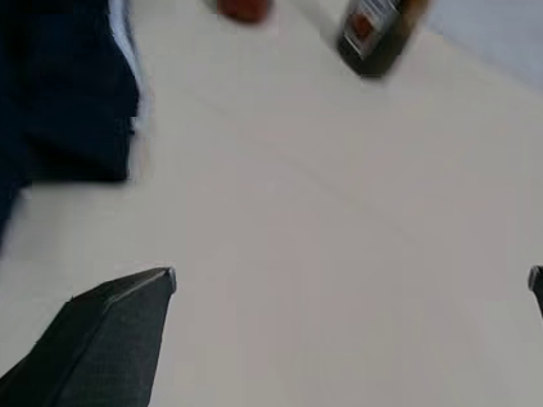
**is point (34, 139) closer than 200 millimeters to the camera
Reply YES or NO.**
NO

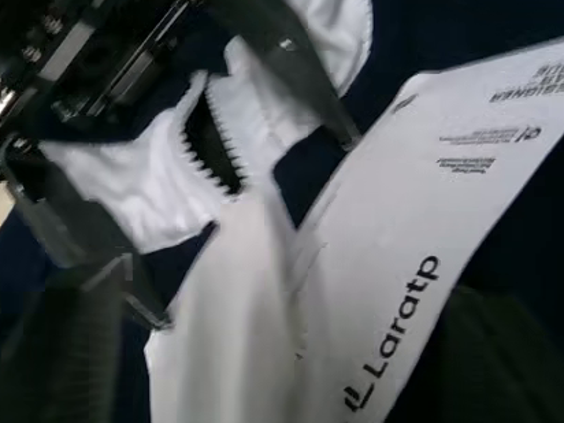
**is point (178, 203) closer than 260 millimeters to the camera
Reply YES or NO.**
YES

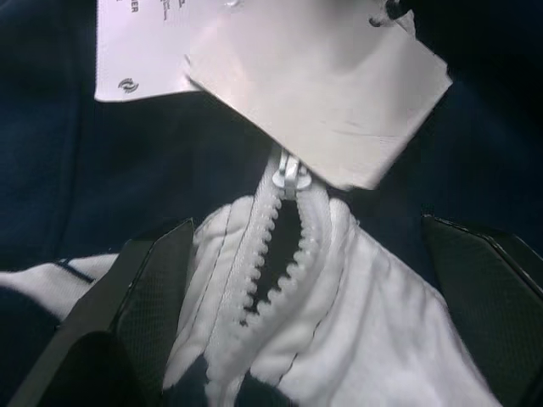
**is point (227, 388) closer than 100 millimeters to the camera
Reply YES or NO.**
YES

